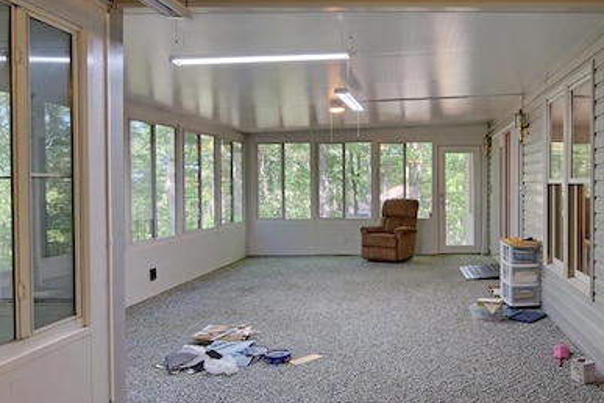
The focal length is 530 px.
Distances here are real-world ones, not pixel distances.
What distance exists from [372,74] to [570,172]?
6.53ft

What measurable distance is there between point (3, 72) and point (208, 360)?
236 centimetres

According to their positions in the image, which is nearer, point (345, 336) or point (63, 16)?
point (63, 16)

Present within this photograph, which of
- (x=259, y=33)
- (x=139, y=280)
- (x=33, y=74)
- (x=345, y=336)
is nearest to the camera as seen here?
(x=33, y=74)

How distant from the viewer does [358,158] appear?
9.88 metres

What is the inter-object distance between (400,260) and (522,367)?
16.6 feet

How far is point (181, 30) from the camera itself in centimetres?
357

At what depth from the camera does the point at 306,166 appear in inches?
394

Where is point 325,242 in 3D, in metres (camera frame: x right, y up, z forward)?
(0.47, -0.78, 9.95)

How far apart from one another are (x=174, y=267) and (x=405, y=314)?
3.28 metres

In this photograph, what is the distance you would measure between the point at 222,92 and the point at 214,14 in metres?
2.68

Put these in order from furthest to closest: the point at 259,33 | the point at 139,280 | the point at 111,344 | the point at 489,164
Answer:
the point at 489,164
the point at 139,280
the point at 259,33
the point at 111,344

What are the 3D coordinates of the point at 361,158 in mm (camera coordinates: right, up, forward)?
(1138, 808, 9859)

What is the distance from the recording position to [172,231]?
23.6 feet

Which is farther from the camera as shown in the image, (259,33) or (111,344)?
(259,33)

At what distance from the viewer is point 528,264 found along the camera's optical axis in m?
5.29

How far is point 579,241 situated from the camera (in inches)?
169

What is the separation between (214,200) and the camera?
866 centimetres

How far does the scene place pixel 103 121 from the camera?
2.86 metres

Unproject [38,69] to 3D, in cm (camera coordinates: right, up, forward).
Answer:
(-117, 59, 250)

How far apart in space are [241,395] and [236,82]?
3017 millimetres

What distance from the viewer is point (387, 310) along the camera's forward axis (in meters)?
5.44

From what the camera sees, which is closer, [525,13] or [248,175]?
[525,13]
